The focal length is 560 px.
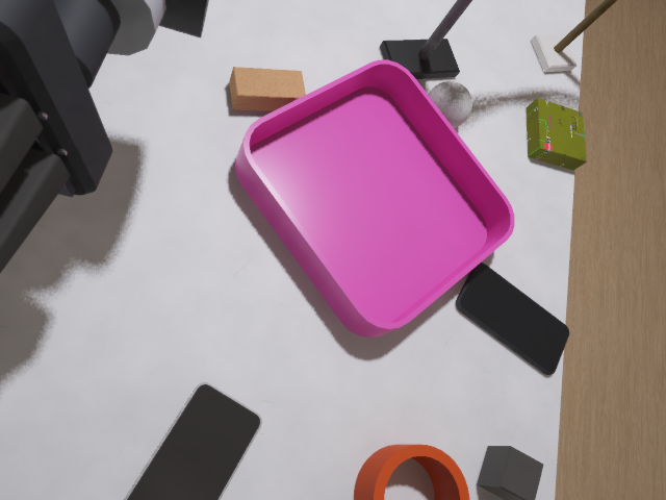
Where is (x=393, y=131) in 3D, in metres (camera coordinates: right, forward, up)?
(0.074, 0.674, 0.143)

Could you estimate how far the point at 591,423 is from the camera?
161.8cm

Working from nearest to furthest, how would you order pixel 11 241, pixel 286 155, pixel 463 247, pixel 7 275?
pixel 11 241, pixel 7 275, pixel 286 155, pixel 463 247

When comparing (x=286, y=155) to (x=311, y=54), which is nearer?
(x=286, y=155)

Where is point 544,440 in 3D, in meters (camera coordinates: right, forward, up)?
(0.233, 0.613, -0.209)

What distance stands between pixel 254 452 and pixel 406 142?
39.1 cm

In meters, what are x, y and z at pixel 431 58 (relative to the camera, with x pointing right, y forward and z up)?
(0.126, 0.716, 0.245)

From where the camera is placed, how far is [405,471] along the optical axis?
0.550m

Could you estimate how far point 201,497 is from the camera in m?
0.476

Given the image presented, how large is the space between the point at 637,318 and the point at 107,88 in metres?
1.774

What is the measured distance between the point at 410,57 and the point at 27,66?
1.752ft

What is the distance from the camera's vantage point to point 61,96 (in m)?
0.287

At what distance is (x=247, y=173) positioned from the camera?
0.561m

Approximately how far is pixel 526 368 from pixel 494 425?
79 mm

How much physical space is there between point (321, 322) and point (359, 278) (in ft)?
0.214

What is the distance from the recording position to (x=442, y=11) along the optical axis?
0.772 m

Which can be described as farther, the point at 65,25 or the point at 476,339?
the point at 476,339

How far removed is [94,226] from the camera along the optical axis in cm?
52.5

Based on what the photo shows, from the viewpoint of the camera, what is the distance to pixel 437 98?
66.0 centimetres

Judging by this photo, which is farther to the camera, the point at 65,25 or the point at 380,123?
the point at 380,123

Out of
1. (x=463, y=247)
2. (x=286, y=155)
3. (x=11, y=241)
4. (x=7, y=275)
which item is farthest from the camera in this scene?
(x=463, y=247)

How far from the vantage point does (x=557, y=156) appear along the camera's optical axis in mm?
730

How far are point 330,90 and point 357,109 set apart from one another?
0.064 m
